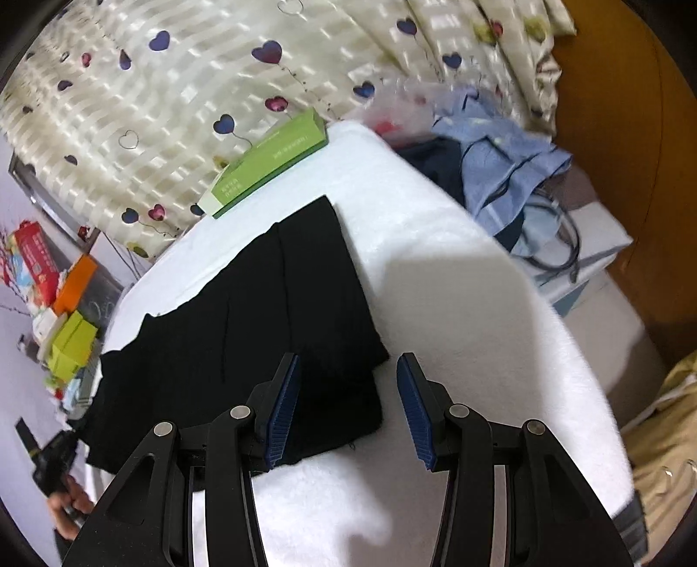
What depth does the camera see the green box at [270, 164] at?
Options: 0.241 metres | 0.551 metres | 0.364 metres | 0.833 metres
0.364 metres
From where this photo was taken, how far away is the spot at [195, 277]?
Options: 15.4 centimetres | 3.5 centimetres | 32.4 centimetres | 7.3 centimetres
32.4 centimetres
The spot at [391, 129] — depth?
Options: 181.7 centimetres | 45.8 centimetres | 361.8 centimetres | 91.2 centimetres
45.8 centimetres
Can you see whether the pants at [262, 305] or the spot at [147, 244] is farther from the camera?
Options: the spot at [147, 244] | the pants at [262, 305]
the spot at [147, 244]
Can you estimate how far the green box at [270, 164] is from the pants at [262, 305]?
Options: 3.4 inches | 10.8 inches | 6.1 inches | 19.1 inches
10.8 inches
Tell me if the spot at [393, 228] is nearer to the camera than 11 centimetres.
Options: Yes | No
No
